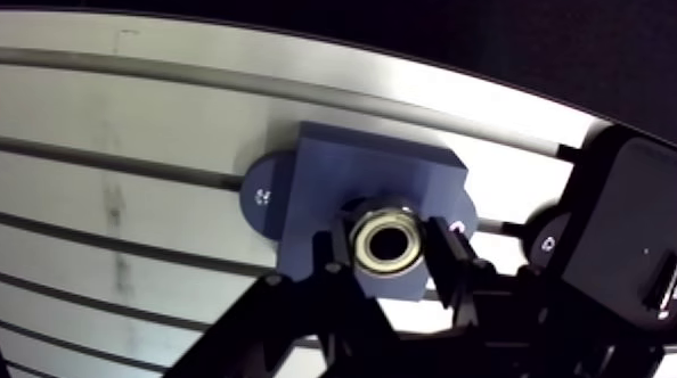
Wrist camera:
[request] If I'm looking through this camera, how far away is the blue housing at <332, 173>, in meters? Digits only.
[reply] 0.182
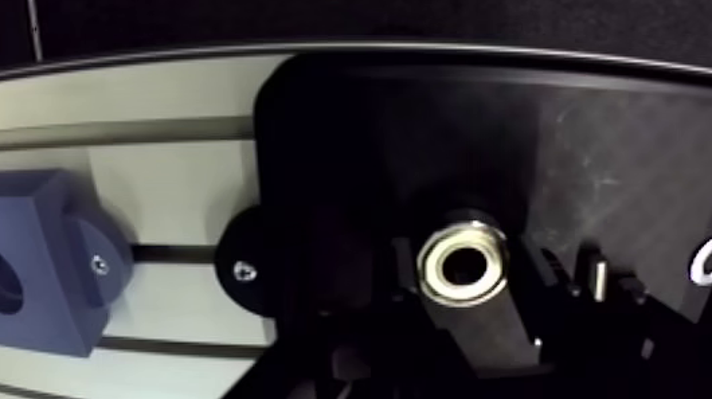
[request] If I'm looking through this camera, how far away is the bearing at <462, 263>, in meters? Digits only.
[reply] 0.176
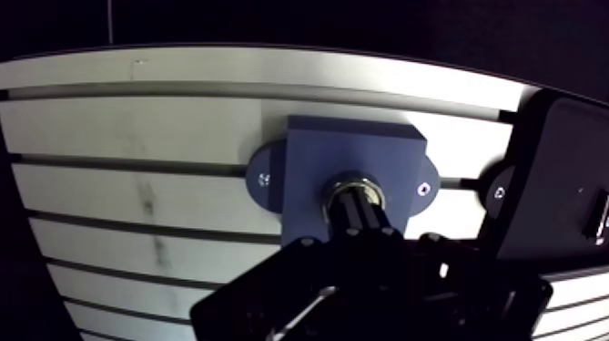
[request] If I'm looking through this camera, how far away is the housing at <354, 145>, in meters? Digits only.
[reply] 0.178
